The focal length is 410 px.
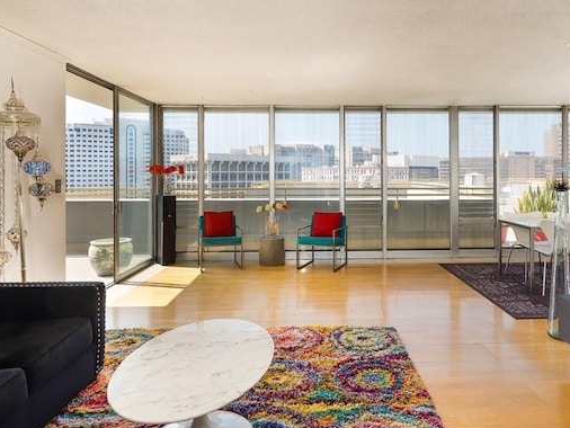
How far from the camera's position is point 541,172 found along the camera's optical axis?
6821 millimetres

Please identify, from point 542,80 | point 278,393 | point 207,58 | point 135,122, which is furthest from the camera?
point 135,122

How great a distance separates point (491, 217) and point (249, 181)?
4.21 metres

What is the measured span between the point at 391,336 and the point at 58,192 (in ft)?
11.0

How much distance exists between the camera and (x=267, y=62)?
4.22 metres

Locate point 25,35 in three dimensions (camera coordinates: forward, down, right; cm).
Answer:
(347, -148, -215)

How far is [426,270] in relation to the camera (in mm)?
5966

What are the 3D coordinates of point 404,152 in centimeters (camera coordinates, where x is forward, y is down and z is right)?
(699, -106, 207)

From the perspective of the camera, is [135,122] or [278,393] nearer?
[278,393]

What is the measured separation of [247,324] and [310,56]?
8.81 feet

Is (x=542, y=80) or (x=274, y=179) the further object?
(x=274, y=179)

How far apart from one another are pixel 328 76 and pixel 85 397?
3899 millimetres

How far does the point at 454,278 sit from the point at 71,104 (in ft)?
16.9

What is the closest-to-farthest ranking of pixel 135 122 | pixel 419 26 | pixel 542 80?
pixel 419 26 < pixel 542 80 < pixel 135 122

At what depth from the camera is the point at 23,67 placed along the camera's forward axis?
3.60m

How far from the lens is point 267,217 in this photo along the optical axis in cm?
702

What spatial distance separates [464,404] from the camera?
2.43 metres

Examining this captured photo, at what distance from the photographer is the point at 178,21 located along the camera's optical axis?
3137mm

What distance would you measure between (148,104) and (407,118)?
14.0 ft

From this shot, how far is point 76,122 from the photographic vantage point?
474 cm

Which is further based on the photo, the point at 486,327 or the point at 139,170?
the point at 139,170

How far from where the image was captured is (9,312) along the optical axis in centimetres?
263

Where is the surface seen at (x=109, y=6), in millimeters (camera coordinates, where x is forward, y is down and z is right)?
(2864, -1440, -1208)
